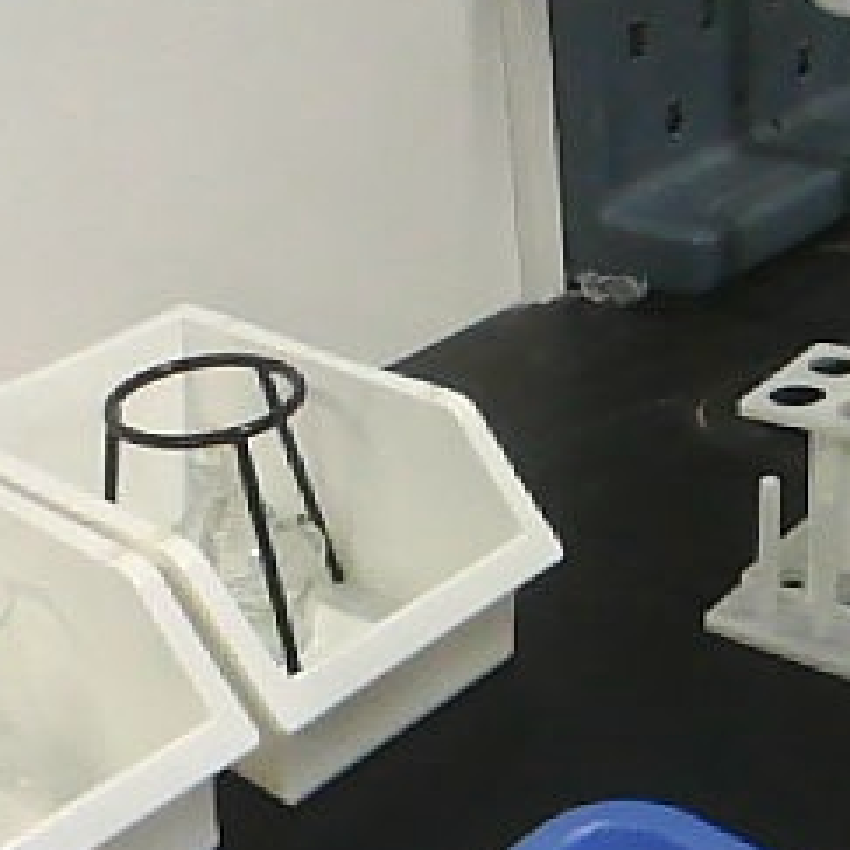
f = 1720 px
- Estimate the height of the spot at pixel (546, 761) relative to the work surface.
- Its height is 0.0 centimetres.
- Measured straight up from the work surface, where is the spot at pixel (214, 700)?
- It's 7.2 centimetres up.
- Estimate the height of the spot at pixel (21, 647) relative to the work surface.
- Its height is 6.3 centimetres.
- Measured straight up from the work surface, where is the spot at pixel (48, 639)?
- Its height is 7.0 centimetres.
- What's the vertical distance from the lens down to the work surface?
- It's 41.9 centimetres up.
